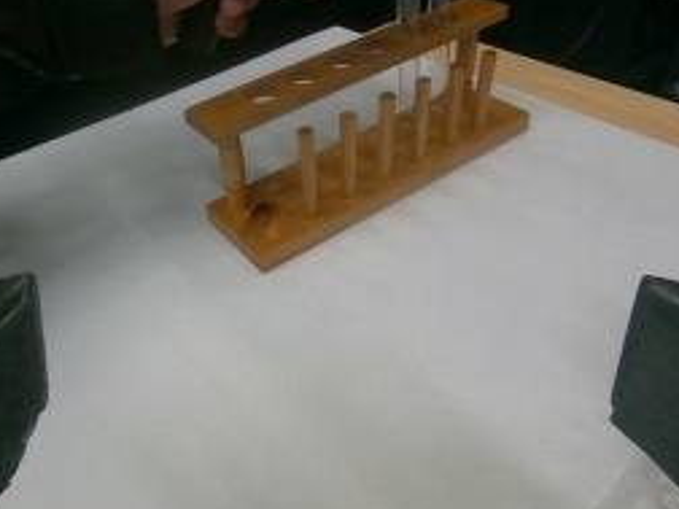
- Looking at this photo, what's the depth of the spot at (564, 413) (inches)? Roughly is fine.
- About 11 inches
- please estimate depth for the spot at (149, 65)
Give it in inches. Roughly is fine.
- About 12 inches
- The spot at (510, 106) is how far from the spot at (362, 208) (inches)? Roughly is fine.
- About 6 inches
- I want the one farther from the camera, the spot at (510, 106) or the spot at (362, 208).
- The spot at (510, 106)
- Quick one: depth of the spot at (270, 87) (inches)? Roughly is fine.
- About 14 inches
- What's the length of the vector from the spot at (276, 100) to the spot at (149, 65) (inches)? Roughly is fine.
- About 3 inches
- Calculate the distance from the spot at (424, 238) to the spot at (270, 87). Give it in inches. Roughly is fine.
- About 5 inches
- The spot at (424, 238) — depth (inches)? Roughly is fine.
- About 15 inches
